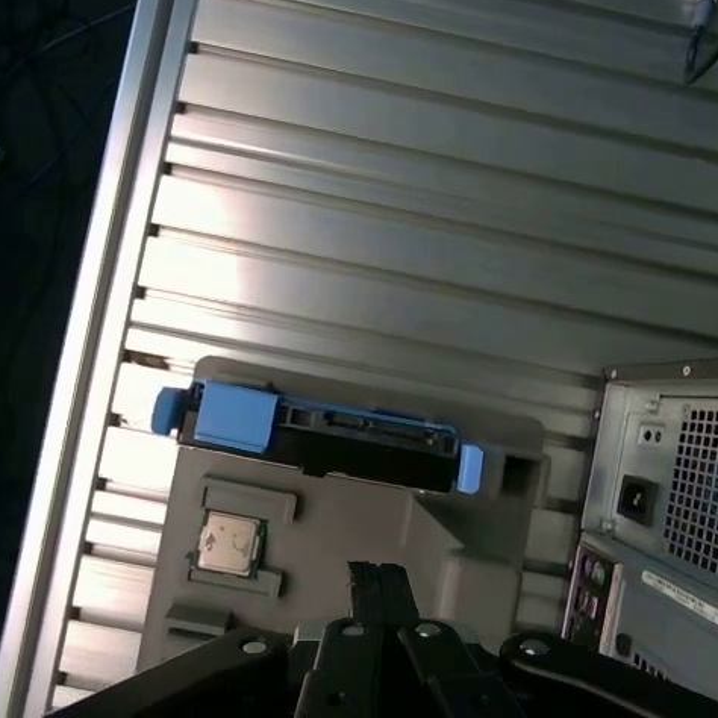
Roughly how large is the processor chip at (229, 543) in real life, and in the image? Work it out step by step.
Actual size ~ 3.5 cm
Edges: (200, 539), (260, 549)
Size in the image = sqrt((260 - 200)**2 + (549 - 539)**2) = 61 px
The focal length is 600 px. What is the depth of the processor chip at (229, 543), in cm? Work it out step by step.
Depth = focal length * actual size / size in the image = 600 * 3.5 / 61 = 34.4 cm
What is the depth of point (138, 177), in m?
0.369
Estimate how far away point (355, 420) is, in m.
0.217
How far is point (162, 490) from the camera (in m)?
0.365
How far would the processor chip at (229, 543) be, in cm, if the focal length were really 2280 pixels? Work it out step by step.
Depth = focal length * actual size / size in the image = 2280 * 3.5 / 61 = 130.8 cm
